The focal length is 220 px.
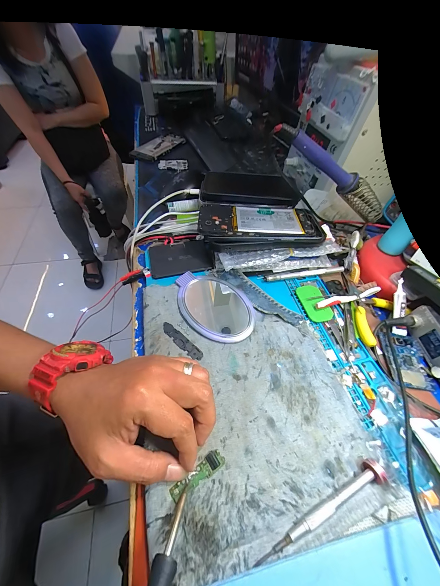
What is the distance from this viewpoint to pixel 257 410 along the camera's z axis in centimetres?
22.4

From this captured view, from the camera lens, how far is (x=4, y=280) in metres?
1.451

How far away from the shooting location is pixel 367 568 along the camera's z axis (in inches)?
6.30

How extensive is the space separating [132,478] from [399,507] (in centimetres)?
21.9

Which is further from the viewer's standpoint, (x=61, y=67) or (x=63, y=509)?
(x=61, y=67)

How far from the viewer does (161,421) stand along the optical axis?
6.69 inches

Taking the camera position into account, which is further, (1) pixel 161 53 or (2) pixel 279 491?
(1) pixel 161 53

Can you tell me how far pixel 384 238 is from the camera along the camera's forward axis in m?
0.343

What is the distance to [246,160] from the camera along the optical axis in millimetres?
501

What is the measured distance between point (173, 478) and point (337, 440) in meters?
0.152

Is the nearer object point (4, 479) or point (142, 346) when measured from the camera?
point (142, 346)

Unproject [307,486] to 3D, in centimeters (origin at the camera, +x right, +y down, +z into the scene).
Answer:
(7.4, 16.4, 18.9)

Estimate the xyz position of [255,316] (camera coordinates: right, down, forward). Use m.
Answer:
(0.046, 0.030, 0.290)

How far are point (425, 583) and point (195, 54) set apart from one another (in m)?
1.152

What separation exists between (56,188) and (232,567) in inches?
50.83

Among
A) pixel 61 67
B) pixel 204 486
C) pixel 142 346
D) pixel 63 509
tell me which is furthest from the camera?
pixel 61 67

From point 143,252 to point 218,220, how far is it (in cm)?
13.7

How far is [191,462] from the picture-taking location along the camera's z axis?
182 millimetres

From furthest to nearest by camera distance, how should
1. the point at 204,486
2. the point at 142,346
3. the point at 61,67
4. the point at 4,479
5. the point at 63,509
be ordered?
the point at 61,67 > the point at 63,509 > the point at 4,479 > the point at 142,346 > the point at 204,486

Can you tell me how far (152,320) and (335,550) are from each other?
0.837ft

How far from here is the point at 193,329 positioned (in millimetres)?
274

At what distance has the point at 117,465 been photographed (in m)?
0.165

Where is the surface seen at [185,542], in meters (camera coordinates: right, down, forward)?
(-0.025, 0.185, 0.166)
